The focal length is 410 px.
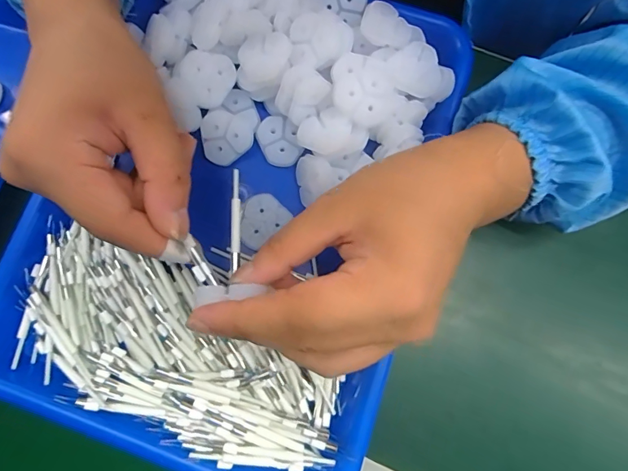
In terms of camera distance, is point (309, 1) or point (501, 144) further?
point (309, 1)

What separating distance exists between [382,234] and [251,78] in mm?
152

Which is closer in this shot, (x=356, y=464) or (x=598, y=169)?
(x=598, y=169)

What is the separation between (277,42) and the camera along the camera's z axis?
10.46 inches

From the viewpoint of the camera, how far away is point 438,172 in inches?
8.07

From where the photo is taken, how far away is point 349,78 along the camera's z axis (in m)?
0.26

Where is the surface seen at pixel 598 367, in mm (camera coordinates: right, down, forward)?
(182, 83, 290)

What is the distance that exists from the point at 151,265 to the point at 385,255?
163 mm

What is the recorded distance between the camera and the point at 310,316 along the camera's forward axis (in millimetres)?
173

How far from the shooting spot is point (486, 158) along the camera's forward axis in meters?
0.21

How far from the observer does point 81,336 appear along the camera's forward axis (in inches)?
10.21

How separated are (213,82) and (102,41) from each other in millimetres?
95

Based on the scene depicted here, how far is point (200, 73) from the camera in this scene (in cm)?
26.6

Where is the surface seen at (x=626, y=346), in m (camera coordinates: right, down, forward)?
(0.201, 0.070, 0.292)

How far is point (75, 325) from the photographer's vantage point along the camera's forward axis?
25.8cm

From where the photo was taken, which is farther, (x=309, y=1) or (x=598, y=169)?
(x=309, y=1)

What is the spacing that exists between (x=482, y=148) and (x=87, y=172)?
0.620 ft

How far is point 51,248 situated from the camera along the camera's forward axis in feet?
0.85

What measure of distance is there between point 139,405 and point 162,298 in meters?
0.06

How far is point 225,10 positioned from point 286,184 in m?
0.12

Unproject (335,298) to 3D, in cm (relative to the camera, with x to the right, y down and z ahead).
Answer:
(0.8, 2.5, 17.2)

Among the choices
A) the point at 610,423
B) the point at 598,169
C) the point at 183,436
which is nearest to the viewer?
the point at 598,169

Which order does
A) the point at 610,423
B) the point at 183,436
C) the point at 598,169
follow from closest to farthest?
the point at 598,169, the point at 183,436, the point at 610,423
